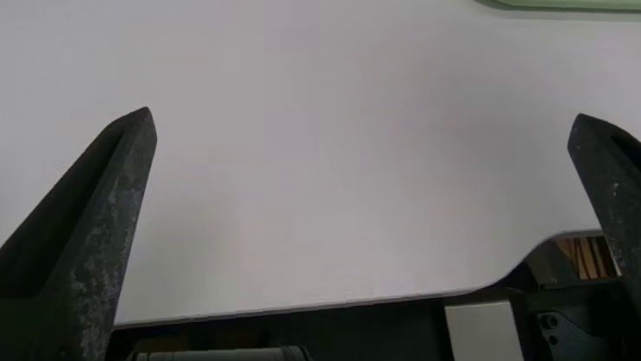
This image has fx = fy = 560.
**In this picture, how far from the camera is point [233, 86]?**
11.4 inches

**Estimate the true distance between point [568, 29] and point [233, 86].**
8.7 inches

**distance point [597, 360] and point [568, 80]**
8.1 inches

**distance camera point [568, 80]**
13.3 inches

